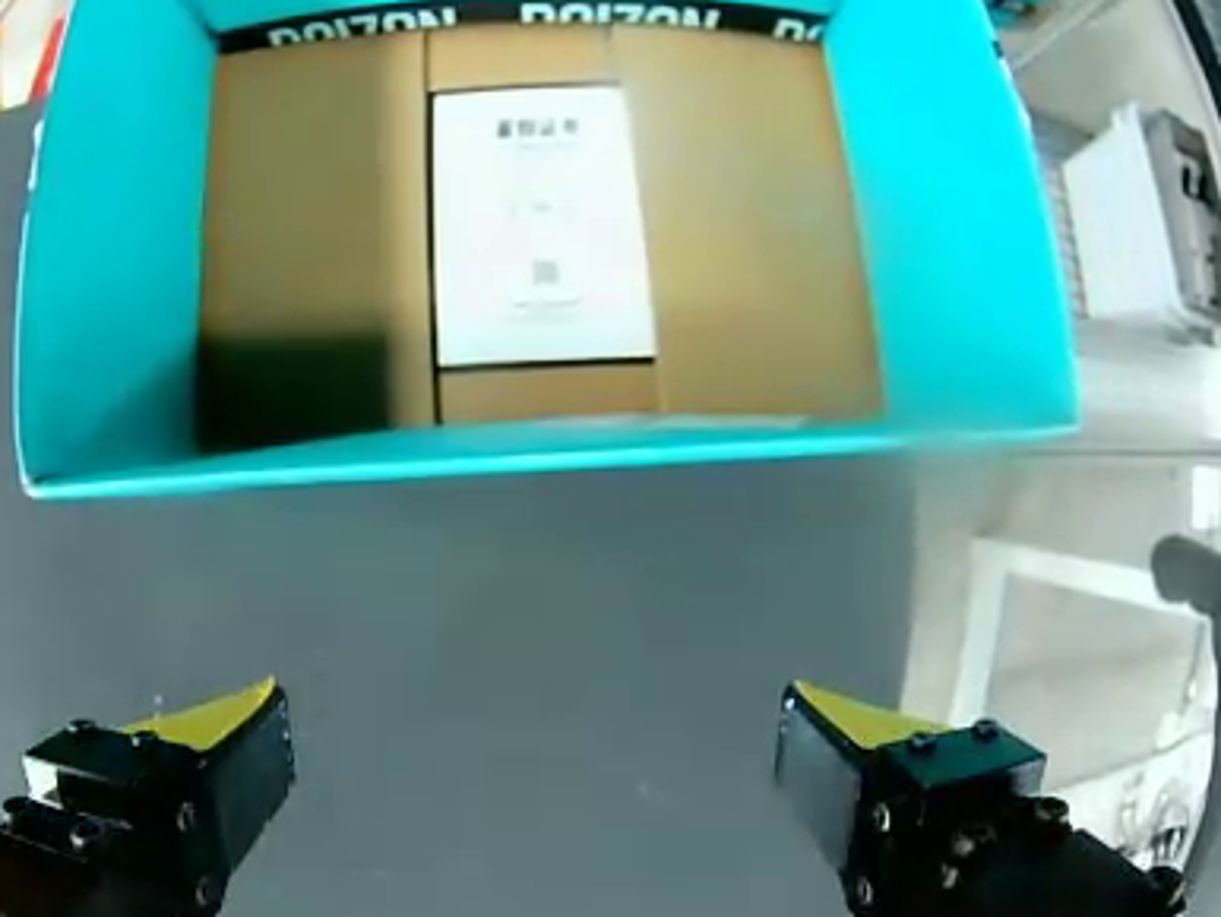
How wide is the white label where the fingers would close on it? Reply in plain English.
Close to 11.4cm.
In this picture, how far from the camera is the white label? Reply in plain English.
Maybe 34.5cm.
